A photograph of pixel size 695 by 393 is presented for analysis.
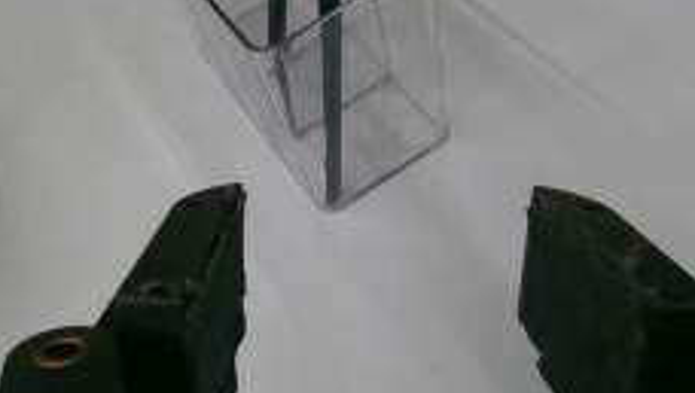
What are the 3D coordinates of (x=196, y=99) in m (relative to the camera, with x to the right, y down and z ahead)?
(-0.070, -0.045, 0.304)

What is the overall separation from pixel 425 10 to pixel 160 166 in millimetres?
140

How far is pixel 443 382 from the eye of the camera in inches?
8.29

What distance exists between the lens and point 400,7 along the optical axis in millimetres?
198

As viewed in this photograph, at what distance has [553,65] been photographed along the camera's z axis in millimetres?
274

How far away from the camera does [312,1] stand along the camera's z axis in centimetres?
23.2

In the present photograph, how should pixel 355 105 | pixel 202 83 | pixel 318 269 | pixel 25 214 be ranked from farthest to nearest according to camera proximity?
1. pixel 202 83
2. pixel 25 214
3. pixel 318 269
4. pixel 355 105

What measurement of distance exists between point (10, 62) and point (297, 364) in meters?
0.244

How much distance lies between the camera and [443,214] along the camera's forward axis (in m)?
0.244

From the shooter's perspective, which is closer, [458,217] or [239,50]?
[239,50]

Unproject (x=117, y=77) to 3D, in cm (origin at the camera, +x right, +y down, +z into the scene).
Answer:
(-11.5, -5.9, 32.4)

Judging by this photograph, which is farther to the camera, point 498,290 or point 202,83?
point 202,83

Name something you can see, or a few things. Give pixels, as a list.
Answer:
- clear plastic compartment holder (345,50)

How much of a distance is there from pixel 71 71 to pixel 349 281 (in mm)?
197

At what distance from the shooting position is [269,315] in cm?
23.6

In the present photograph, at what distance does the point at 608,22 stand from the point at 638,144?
0.217ft

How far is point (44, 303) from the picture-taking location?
0.849 ft

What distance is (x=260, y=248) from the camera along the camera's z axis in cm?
25.2
